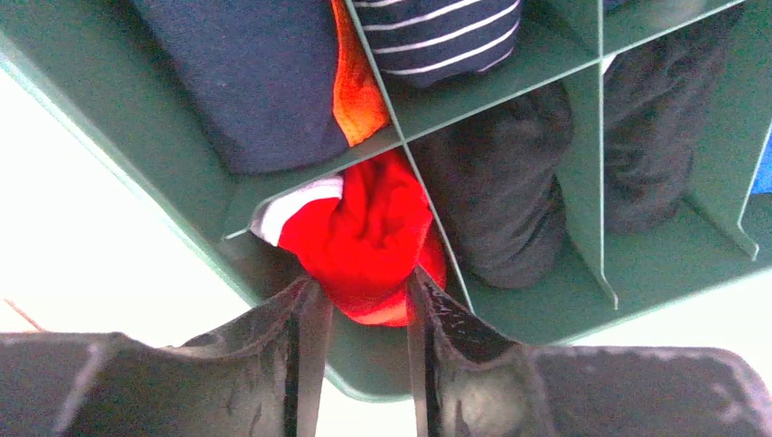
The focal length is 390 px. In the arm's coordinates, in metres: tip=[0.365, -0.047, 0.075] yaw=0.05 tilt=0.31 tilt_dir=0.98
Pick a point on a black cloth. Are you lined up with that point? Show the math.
Black cloth: at (486, 159)
Where the gripper would land: (368, 267)
Offset right in the picture ≈ 0.042 m
Offset up in the picture ≈ 0.040 m
Picture right, in the arm's axes = (cos(yaw), sin(yaw)) = (cos(0.05), sin(0.05)) = (0.999, 0.050)
Picture up, in the arm's axes = (-sin(yaw), cos(yaw)) = (-0.050, 0.999)
Move = offset right × picture right + offset up × picture up = 0.042 × (0.999, 0.050) + 0.040 × (-0.050, 0.999) = (0.040, 0.042) m
Target = tip + move = (0.365, -0.047) + (0.040, 0.042) = (0.405, -0.005) m
Distance to move = √(0.040² + 0.042²) = 0.058 m
Lined up (within 0.02 m)? 0.058 ≥ 0.02, so no
